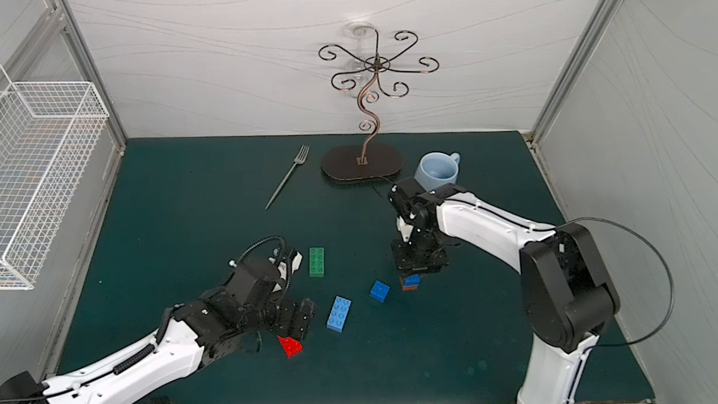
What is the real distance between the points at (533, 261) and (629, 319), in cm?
64.8
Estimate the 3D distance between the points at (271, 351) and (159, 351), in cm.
37.6
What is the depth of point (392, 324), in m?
0.903
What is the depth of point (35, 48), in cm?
83.8
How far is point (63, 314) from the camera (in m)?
0.956
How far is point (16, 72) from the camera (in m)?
0.787
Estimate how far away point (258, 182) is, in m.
1.125
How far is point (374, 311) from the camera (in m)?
0.910
